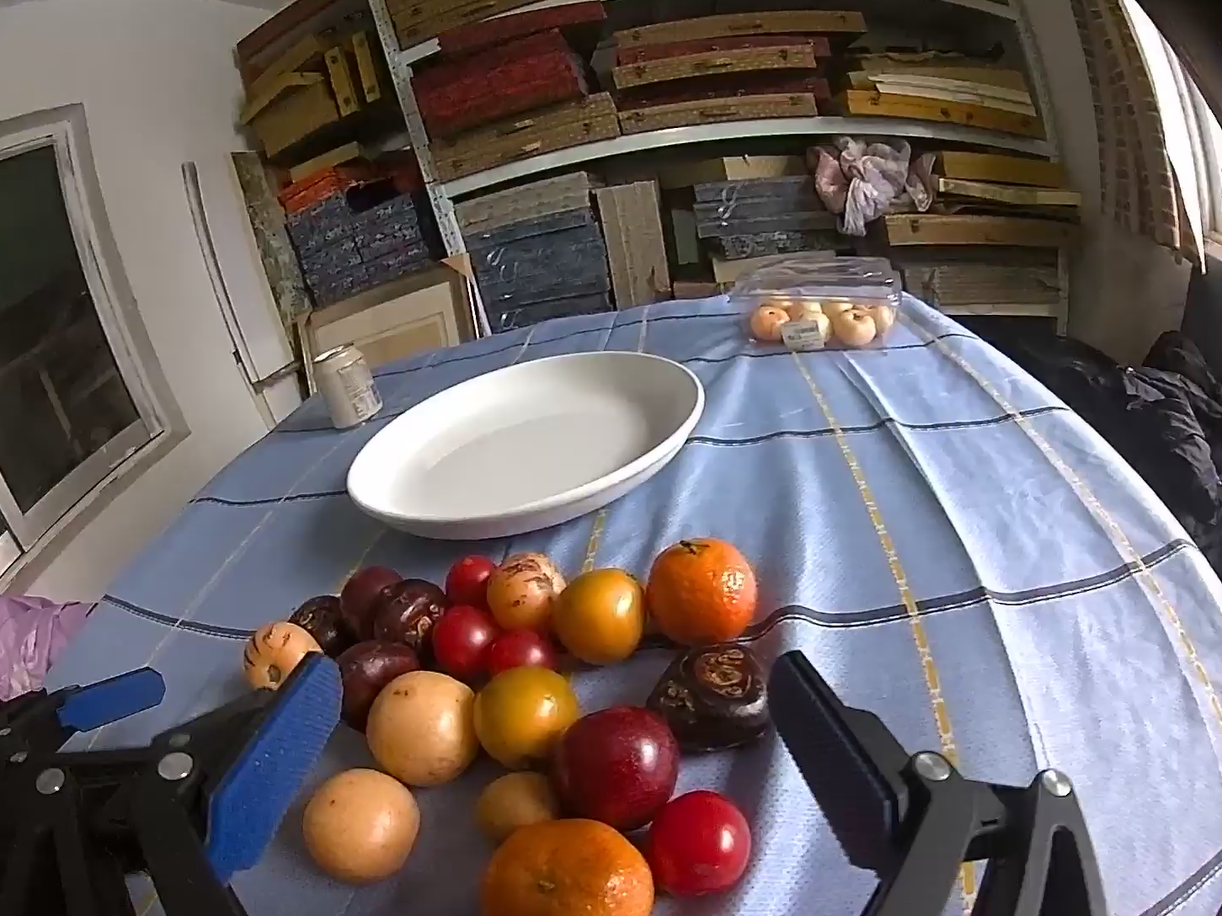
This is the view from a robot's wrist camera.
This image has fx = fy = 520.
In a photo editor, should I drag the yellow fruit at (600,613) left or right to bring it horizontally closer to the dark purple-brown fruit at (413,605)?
left
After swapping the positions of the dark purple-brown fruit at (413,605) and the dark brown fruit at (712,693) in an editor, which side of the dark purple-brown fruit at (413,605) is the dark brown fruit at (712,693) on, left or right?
left
